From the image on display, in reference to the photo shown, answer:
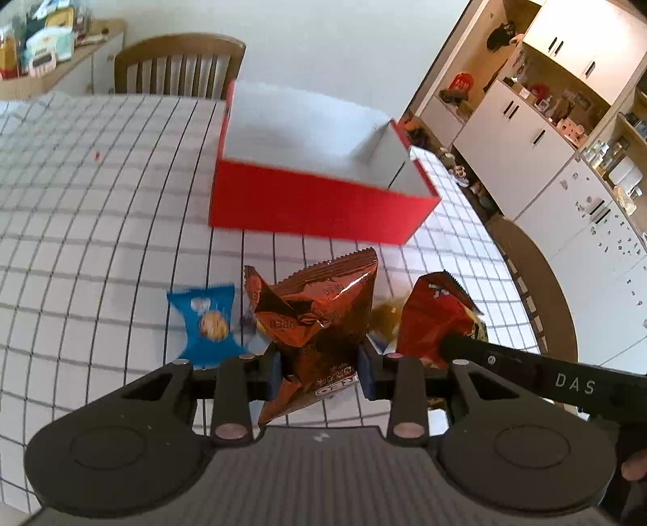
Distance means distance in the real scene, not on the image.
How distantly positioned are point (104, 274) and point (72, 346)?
0.09 metres

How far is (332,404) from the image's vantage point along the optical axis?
280 mm

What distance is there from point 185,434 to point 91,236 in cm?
33.8

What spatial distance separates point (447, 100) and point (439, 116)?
8.29 inches

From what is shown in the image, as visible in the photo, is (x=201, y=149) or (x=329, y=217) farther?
(x=201, y=149)

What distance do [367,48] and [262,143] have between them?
0.91 metres

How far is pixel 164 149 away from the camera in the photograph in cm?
39.6

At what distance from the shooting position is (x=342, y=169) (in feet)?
1.66

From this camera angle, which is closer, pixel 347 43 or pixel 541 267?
pixel 541 267

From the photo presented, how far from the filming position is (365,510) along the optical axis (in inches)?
1.49

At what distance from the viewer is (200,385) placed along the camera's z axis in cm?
8.8

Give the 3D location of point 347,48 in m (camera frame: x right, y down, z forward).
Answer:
(0.110, -0.891, 0.978)

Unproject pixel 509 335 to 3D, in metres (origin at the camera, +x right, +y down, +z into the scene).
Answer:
(0.319, 0.111, 0.431)

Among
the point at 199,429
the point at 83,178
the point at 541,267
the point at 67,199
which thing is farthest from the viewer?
the point at 541,267

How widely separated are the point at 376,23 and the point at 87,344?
1.32m

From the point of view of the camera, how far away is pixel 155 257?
30.1 cm

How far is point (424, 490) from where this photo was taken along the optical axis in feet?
0.13

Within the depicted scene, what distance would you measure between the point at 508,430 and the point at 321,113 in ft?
1.62

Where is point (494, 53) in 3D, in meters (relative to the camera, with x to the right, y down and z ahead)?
(1.737, -2.153, 2.055)

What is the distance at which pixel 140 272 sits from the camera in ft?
0.93

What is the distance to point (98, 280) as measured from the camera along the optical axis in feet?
0.85

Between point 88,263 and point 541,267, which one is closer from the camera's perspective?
point 88,263

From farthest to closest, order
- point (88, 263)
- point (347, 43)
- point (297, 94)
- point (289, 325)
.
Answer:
point (347, 43) → point (297, 94) → point (88, 263) → point (289, 325)
